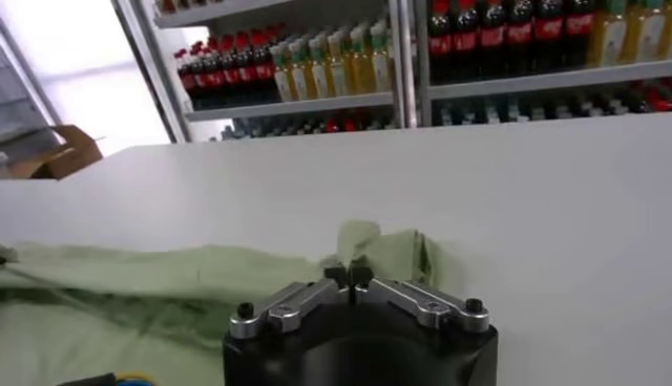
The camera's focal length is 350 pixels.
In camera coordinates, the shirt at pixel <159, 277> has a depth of 0.354 m.
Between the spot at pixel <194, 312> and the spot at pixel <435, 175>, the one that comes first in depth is the spot at pixel <194, 312>.
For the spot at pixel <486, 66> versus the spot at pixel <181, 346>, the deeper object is the spot at pixel <486, 66>.
